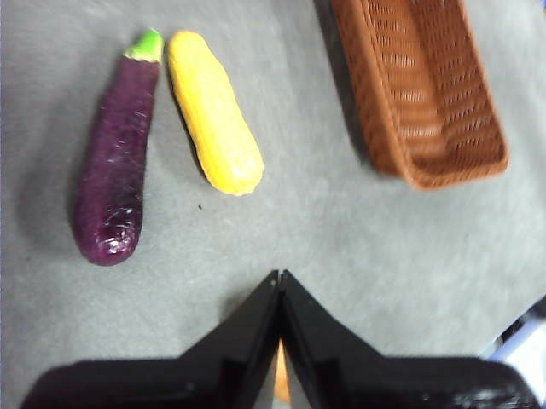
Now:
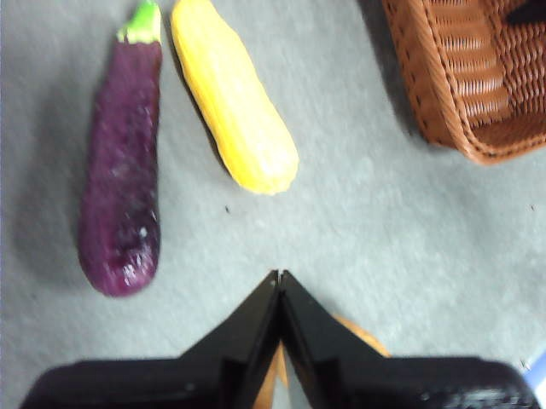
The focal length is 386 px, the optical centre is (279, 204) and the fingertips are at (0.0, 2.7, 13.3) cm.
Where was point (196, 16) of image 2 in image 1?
[190, 47]
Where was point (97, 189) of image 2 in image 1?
[95, 172]
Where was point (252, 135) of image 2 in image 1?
[227, 144]
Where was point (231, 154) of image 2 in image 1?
[208, 159]
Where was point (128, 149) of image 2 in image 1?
[124, 143]
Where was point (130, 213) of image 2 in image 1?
[121, 194]
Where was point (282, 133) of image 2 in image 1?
[252, 147]
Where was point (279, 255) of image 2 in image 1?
[241, 250]
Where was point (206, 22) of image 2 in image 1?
[198, 52]
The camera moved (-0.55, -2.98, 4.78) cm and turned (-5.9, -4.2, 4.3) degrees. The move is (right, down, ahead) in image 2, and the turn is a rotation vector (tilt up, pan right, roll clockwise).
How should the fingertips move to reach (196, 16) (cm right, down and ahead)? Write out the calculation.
Match in image 1: (190, 47)
Lens distortion: small
With the camera's turn undone = (190, 47) rotated by (5.9, 4.2, -4.3) degrees = (203, 8)
Shift in y = 8 - 16 = -8 px, too small to triangulate
Estimated depth ~ 24.5 cm
Right of the camera = (x - centre x) * depth / focal length = (196 - 279) * 24.5 / 386 = -5.3 cm
Down from the camera = (y - centre y) * depth / focal length = (16 - 204) * 24.5 / 386 = -11.9 cm
Offset = (right, down, depth) - fingertips = (-5.3, -11.9, 24.5) - (0.0, 2.7, 13.3) = (-5.3, -14.6, 11.2) cm
If I closed now, would that point be between the fingertips? no
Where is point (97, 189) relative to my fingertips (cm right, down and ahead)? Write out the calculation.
Match in image 1: (95, 172)
Lens distortion: small
With the camera's turn undone = (95, 172) rotated by (5.9, 4.2, -4.3) degrees = (123, 146)
Shift in y = 146 - 189 = -43 px
Pixels from centre = 146 - 204 = -58 px
Depth = (focal length * move down - pixels from centre * move ahead) / shift = (386 * (-2.98) - (-58) * 4.78) / (-43) = (-1150.28 - (-277.24)) / (-43) = -873.04 / (-43) = 20.3 cm
Right of the camera = (x - centre x) * depth / focal length = (97 - 279) * 20.3 / 386 = -9.6 cm
Down from the camera = (y - centre y) * depth / focal length = (189 - 204) * 20.3 / 386 = -0.8 cm
Offset = (right, down, depth) - fingertips = (-9.6, -0.8, 20.3) - (0.0, 2.7, 13.3) = (-9.6, -3.5, 7.0) cm
If I closed now, would that point be between the fingertips? no
